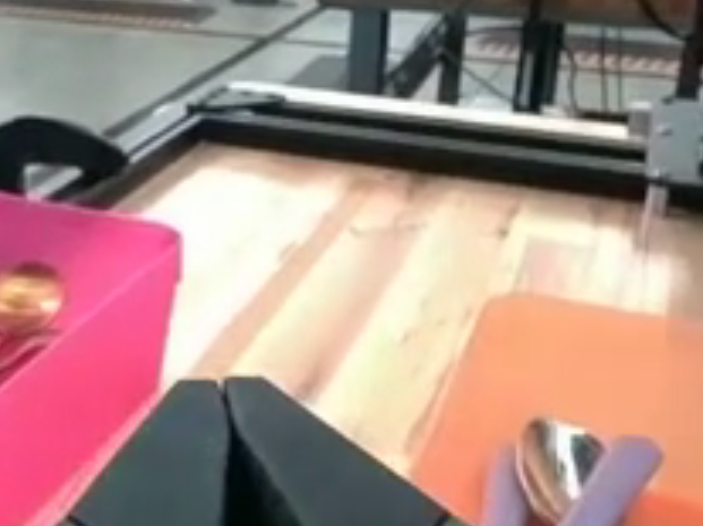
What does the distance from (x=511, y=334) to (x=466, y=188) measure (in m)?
0.339

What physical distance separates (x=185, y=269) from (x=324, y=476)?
0.520m

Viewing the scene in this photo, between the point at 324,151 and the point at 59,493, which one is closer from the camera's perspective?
the point at 59,493

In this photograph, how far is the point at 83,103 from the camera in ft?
12.940

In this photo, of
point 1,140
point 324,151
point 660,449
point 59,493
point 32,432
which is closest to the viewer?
point 32,432

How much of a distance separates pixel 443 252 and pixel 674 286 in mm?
121

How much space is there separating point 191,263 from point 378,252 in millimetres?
109

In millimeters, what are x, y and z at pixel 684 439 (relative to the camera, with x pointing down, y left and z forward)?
(64, -118, 434)

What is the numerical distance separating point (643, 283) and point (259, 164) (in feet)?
0.894

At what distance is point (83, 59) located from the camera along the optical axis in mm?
4484

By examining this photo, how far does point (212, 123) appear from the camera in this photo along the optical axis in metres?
0.809

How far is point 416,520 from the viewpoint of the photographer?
0.252 ft

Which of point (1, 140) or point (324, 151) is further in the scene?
point (324, 151)

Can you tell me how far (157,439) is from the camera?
8.7 cm

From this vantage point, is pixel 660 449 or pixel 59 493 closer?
pixel 59 493

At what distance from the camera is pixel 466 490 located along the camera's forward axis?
402mm

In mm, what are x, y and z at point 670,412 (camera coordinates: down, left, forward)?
(54, -113, 433)

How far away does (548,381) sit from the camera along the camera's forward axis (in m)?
0.438

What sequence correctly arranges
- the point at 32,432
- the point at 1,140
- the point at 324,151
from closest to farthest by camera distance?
the point at 32,432 < the point at 1,140 < the point at 324,151

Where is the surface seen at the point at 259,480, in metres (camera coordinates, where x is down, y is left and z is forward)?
(0.017, 0.007, 0.085)

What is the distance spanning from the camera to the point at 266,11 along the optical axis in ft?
17.566

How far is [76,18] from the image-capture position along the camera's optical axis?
5.206 meters
